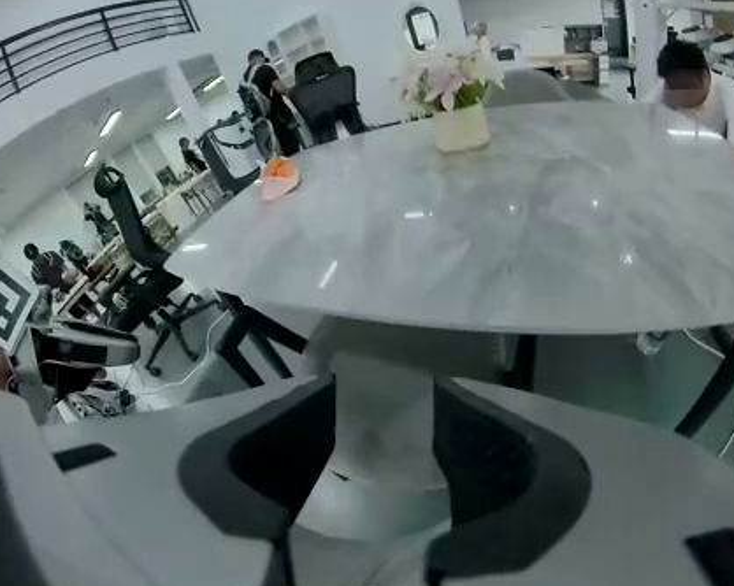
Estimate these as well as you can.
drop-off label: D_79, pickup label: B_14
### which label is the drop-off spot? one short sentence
The drop-off label is D_79.

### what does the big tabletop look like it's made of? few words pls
polished marble or marble-look stone

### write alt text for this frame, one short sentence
A gripper faces a glossy table with a vase of flowers and an orange and pale object on it, in a busy office or workshop.

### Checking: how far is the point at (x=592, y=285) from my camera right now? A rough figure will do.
About 173 millimetres

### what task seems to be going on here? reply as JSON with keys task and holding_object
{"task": "unclear, possibly approaching the table to pick up an item", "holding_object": false}

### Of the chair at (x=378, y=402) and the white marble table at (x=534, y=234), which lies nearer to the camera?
The white marble table

